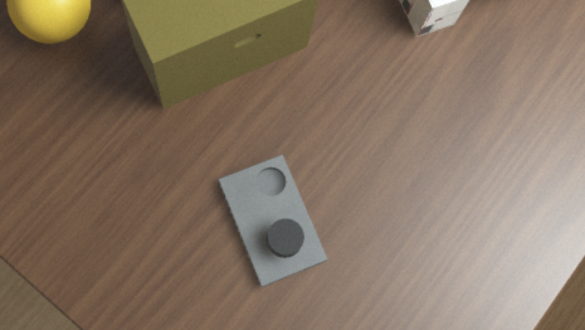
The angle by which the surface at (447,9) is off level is 89°.
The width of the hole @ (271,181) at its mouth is 0.024 metres.
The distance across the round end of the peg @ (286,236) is 0.028 metres.
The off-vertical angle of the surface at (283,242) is 90°.
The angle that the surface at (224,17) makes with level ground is 0°.
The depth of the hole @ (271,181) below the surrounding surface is 0.007 metres.
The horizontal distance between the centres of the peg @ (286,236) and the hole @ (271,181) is 0.047 metres.
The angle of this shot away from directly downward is 15°.
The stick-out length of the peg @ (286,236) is 0.016 metres.
